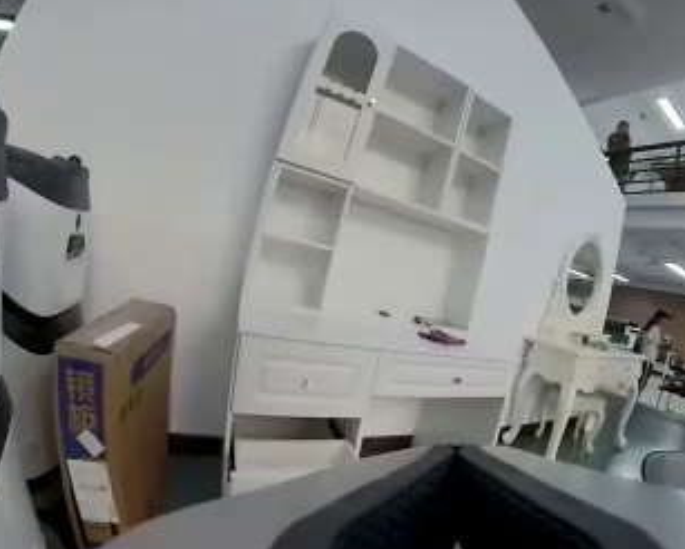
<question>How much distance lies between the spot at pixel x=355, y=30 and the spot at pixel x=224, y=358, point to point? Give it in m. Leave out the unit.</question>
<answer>1.40</answer>
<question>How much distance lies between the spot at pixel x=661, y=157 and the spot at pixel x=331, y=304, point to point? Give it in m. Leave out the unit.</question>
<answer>5.04</answer>
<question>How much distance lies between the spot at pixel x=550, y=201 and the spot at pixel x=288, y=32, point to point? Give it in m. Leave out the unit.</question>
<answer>1.77</answer>
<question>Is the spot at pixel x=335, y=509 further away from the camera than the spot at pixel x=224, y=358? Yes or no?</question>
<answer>No.</answer>
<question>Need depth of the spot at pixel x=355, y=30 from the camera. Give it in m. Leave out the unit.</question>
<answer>1.19</answer>
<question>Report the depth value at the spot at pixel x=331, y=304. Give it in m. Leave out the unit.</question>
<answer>1.54</answer>
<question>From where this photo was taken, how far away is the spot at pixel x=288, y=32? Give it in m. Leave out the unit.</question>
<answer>1.33</answer>
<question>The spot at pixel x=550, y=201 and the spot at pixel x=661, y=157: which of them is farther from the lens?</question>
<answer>spot at pixel x=661, y=157</answer>
